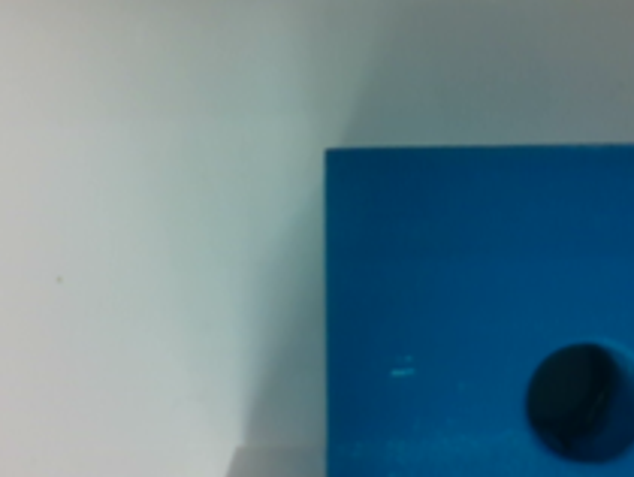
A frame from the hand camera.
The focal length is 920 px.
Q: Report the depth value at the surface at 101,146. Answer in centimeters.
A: 15.2
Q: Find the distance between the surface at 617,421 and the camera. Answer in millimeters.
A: 130
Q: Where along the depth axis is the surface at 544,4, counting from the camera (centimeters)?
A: 15.3
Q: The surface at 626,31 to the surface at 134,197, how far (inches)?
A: 3.4
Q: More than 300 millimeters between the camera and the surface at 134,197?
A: Nope.
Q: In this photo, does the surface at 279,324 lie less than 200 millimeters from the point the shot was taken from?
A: Yep.
